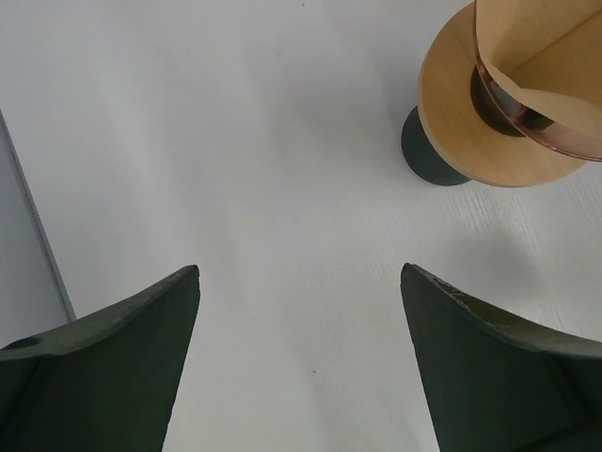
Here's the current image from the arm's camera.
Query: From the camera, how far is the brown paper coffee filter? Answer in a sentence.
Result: Judging by eye, the brown paper coffee filter is 0.205 m from the camera.
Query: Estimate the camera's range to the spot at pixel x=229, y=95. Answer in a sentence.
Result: The picture puts the spot at pixel x=229, y=95 at a depth of 0.374 m.
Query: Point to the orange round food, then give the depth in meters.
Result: I can't spot any orange round food.
